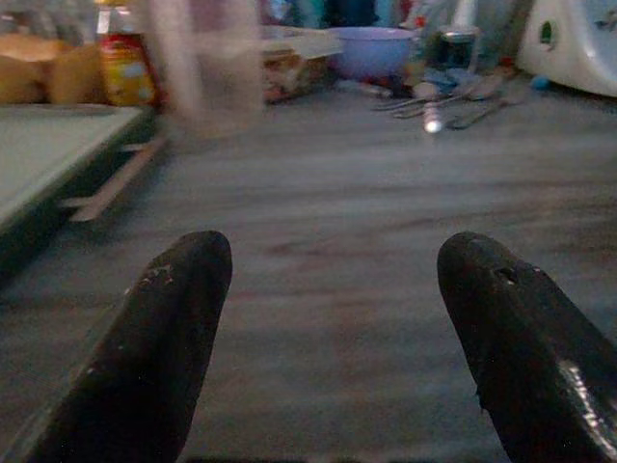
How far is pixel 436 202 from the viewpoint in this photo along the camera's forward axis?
0.799 ft

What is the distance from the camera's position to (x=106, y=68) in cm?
36.2

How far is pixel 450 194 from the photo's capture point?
0.252m

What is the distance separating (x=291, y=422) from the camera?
0.127 m

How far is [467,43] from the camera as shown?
21.81 inches

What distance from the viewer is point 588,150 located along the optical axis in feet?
1.049

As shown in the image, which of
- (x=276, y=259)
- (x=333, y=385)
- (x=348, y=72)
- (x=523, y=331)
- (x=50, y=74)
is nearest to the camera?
(x=523, y=331)

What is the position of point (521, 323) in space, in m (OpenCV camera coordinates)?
(0.035, 0.015, 0.065)

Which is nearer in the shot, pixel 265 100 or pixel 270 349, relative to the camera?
pixel 270 349

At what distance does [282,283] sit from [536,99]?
420 mm

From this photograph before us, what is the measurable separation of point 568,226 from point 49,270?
0.275 m

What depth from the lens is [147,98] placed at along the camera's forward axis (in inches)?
14.99

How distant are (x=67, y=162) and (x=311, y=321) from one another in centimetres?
19.7

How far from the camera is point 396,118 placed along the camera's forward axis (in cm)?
38.8

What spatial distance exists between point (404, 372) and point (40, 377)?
13.1 cm

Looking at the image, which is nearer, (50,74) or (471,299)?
(471,299)

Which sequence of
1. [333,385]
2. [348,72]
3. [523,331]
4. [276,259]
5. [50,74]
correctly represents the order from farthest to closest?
[348,72] → [50,74] → [276,259] → [333,385] → [523,331]

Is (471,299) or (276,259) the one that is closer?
(471,299)

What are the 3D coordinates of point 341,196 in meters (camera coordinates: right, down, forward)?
(0.019, -0.022, 0.251)

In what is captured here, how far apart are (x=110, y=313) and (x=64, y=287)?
141 millimetres

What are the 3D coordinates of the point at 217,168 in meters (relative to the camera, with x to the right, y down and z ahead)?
(-0.070, -0.046, 0.290)

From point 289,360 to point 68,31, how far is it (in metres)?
0.504

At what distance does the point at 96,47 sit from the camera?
1.248 ft
